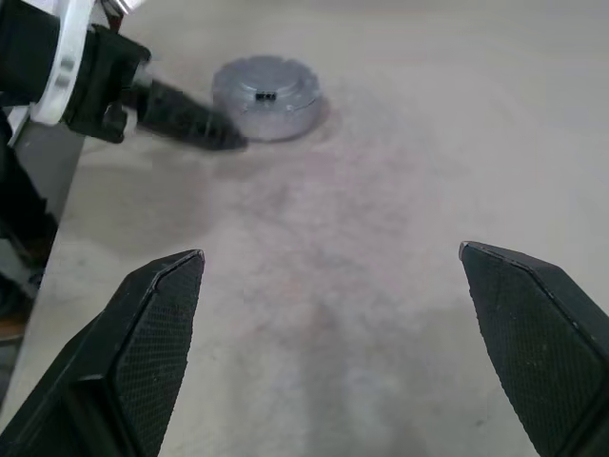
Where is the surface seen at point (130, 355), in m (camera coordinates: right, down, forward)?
(-0.028, 0.022, 0.062)

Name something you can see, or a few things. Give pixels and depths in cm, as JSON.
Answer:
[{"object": "motor housing", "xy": [268, 118], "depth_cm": 30.2}, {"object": "lid", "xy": [265, 80], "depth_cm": 31.3}]

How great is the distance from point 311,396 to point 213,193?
0.157 meters

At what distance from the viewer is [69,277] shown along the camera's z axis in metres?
0.222

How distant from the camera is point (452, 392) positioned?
0.177 m

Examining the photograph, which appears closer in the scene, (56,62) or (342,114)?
(56,62)

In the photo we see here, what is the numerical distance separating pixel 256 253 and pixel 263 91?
0.142 m

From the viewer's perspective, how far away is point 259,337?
0.640ft

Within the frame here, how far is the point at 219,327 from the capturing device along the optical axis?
0.651ft

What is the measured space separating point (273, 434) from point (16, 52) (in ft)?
0.705

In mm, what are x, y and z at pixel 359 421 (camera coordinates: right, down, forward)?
(26, 89, 168)

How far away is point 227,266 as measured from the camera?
228 millimetres

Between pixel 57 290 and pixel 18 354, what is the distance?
38 mm

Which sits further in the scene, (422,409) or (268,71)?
(268,71)

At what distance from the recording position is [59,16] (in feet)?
0.620

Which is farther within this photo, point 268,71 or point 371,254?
point 268,71

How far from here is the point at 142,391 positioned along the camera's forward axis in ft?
0.213

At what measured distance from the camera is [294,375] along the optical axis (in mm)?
182
